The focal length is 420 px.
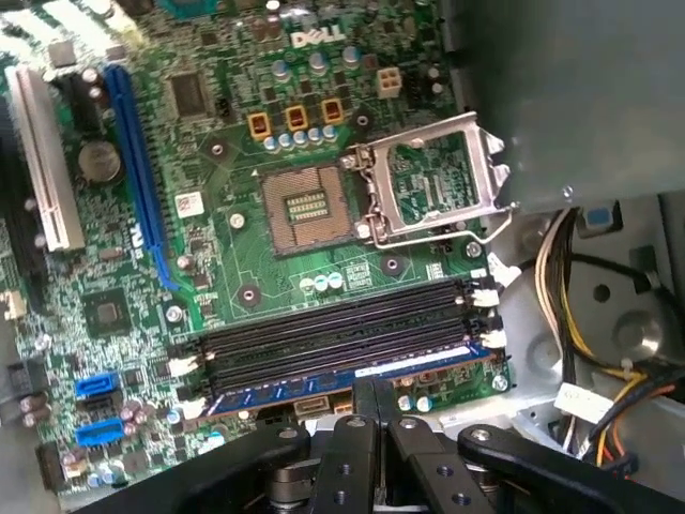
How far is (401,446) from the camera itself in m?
0.10

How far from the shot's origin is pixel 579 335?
0.22 m

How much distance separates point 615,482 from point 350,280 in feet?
0.48

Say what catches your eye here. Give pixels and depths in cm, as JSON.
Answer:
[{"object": "processor socket", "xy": [311, 209], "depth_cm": 21.4}, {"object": "green motherboard", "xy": [226, 269], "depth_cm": 21.4}, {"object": "ram", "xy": [290, 391], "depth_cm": 19.8}]

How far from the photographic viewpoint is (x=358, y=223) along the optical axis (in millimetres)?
215

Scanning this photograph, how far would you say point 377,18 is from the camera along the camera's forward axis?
0.698 feet

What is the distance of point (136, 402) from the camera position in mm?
213

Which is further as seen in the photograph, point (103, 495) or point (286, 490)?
point (103, 495)

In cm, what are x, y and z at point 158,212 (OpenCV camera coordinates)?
(-9.1, -2.4, 20.7)

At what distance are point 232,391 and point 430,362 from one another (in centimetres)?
9.7

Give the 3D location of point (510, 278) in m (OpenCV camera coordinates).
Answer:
(0.086, 0.009, 0.219)

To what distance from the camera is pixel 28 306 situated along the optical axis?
20.9cm

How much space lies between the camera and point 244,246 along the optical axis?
214 millimetres

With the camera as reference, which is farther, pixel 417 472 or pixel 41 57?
pixel 41 57

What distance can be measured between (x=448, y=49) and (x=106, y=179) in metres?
0.19

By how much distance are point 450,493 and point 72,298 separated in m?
0.20

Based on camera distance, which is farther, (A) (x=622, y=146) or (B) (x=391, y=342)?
(B) (x=391, y=342)

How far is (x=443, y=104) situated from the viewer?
21.6cm
